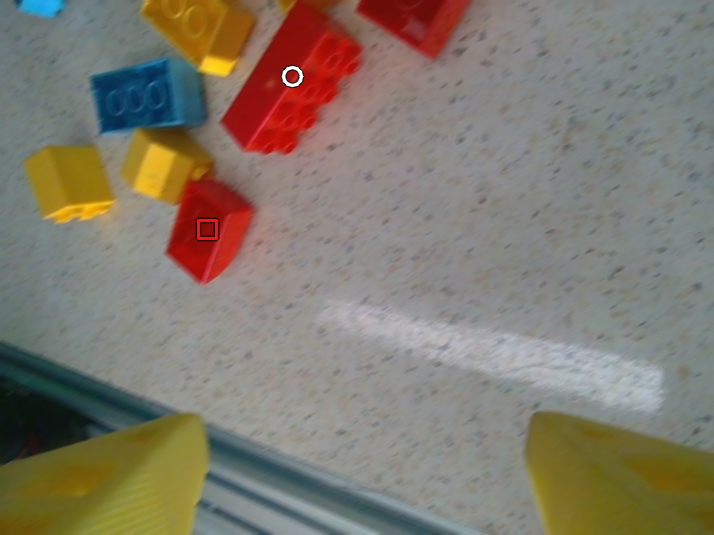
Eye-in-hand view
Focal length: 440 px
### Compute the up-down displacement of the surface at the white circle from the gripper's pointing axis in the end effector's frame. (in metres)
up by 0.065

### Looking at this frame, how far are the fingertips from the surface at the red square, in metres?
0.170

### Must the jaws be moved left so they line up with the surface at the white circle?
Yes.

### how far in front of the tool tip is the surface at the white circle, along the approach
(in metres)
0.126

